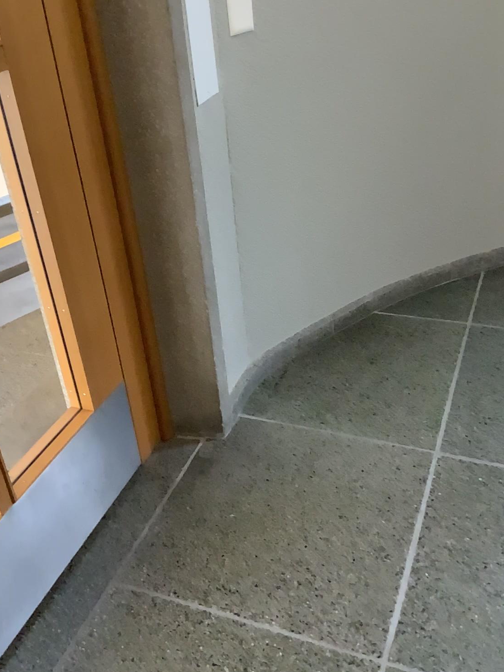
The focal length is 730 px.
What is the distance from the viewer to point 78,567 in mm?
1854

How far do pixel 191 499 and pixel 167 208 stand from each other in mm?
805

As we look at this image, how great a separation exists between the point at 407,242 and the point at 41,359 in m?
1.45

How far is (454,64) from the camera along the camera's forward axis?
2501 mm

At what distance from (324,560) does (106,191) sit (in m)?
1.06

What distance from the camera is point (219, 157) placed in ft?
6.62

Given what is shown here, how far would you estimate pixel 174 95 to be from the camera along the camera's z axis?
1722mm

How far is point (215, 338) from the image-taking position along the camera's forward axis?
2.06 meters

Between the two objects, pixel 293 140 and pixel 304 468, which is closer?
pixel 304 468

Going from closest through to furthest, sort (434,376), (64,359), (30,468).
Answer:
(30,468) → (64,359) → (434,376)

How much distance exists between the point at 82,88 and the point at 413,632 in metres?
1.43

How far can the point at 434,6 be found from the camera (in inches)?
92.6

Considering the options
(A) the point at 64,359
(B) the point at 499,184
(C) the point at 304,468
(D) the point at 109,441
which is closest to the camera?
(A) the point at 64,359

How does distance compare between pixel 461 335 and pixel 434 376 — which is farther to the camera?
pixel 461 335

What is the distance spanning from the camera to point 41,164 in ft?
5.07

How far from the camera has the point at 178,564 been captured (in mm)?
1834

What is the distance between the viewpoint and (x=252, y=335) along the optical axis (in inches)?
95.2

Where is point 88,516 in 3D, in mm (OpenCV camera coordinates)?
(-435, 481, 1943)

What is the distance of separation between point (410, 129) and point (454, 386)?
0.90 metres

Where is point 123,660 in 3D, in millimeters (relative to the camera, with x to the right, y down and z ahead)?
(-285, 717, 1621)

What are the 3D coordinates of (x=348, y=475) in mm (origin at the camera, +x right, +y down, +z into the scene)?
(273, 392, 2059)

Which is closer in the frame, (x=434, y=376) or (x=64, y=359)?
(x=64, y=359)

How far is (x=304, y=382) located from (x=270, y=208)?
23.4 inches
